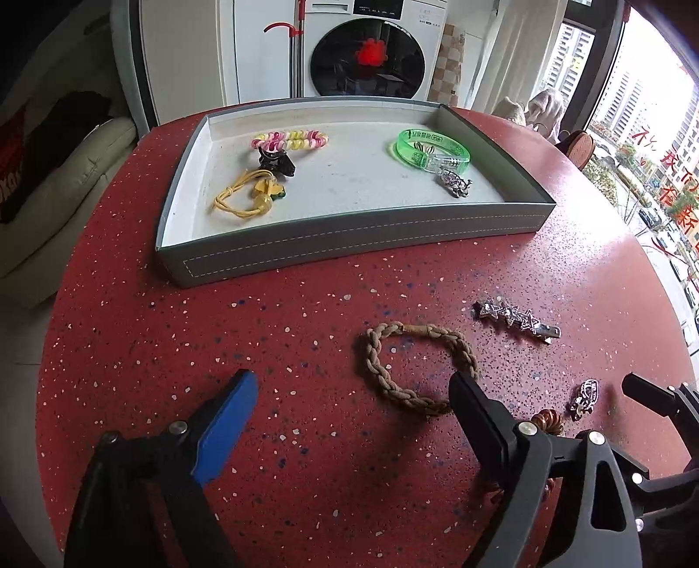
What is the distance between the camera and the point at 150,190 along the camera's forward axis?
193mm

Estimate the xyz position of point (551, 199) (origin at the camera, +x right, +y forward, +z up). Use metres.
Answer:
(0.171, 0.173, 0.085)

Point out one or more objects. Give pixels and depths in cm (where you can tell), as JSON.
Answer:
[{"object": "braided bracelet", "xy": [415, 362]}, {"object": "cream sofa", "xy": [65, 184]}, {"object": "grey tray", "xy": [349, 244], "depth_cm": 15.1}, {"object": "star clip", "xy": [517, 321], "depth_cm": 14.0}]

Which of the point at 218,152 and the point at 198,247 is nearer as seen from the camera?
the point at 198,247

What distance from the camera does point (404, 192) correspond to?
0.644 ft

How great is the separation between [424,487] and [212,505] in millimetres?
99

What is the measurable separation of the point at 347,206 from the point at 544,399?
0.181 m

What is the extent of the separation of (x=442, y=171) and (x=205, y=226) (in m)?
0.199

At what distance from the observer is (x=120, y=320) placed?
0.126 m

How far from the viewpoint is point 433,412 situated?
11.5 centimetres

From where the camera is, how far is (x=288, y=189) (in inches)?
7.35

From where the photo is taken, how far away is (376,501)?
95 millimetres

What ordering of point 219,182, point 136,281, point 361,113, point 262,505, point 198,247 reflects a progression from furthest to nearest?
point 361,113 → point 219,182 → point 136,281 → point 198,247 → point 262,505

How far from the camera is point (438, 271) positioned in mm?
163

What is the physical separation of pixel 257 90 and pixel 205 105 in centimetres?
35.4

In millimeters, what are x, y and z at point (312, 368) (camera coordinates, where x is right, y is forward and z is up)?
(-19, 125, -33)

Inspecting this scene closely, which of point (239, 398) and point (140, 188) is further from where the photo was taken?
point (140, 188)

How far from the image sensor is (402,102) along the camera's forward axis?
261 mm
